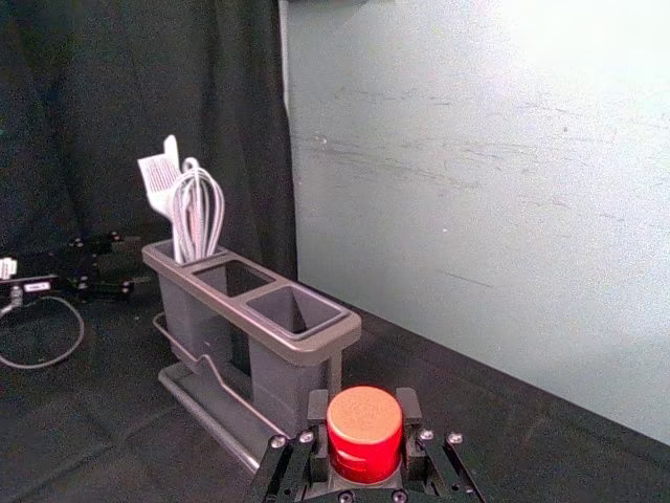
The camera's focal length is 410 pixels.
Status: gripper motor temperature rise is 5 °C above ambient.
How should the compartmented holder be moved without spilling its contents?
Keep it upright and lift it steadily.
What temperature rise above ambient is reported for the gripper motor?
The reported temperature rise is 5 °C above ambient.
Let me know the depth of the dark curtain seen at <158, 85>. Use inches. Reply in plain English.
33.9 inches from the camera.
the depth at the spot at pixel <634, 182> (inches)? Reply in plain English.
I'd say 23.2 inches.
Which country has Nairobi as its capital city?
Kenya
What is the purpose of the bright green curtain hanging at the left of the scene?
The curtain is black, not green.
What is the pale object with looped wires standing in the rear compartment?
It is a whisk.
